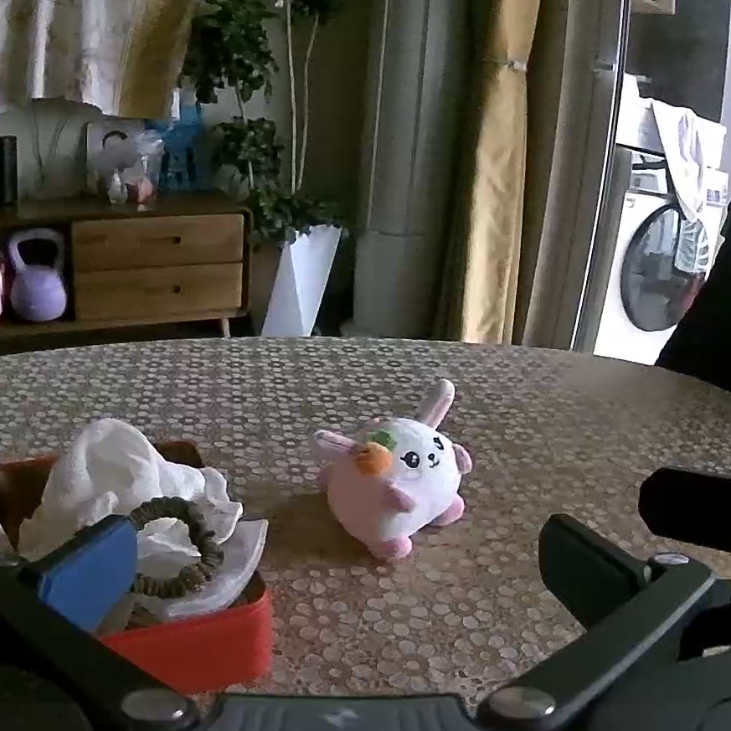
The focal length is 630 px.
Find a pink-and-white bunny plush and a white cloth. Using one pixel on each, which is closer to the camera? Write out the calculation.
Pink-and-white bunny plush: at (400, 483), depth: about 43.2 cm
White cloth: at (128, 483), depth: about 32.8 cm
Comparison: 32.8 < 43.2
Closer: white cloth
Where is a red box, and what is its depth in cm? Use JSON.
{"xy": [212, 642], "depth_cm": 31.1}
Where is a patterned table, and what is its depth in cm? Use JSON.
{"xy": [555, 399], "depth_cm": 73.1}
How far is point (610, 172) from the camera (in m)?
1.719
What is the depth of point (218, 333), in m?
1.957
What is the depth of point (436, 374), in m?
0.773
